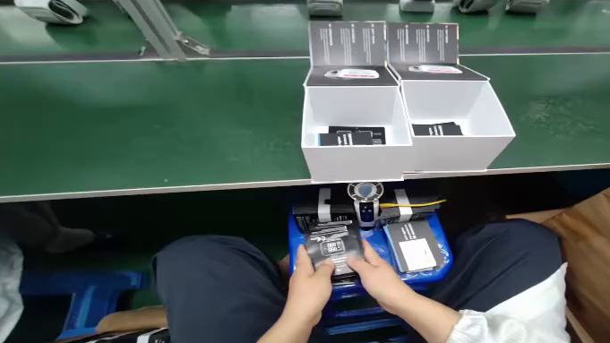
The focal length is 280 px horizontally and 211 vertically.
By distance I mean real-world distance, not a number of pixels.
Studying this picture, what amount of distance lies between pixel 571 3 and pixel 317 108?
124.5 centimetres

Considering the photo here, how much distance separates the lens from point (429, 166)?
0.35m

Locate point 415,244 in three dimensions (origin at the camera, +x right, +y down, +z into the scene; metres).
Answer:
(0.185, 0.163, 0.431)

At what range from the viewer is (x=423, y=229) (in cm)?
45.2

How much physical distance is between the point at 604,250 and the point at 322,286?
0.39m

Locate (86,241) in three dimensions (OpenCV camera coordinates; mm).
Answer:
(-713, 319, 1072)

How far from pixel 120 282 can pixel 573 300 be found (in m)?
1.21

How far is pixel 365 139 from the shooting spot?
0.39 m

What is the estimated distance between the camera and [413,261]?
16.22 inches

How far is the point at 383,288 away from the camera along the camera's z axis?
0.32 meters

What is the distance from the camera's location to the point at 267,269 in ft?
1.42

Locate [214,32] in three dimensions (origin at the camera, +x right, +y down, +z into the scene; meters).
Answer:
(-0.213, -0.456, 0.840)

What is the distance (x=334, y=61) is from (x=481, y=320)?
1.657 ft

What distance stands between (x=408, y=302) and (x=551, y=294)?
19.9cm

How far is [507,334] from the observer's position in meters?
0.23

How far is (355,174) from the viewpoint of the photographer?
353 millimetres

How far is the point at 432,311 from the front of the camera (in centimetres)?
28.3

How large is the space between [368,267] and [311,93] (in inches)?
11.98
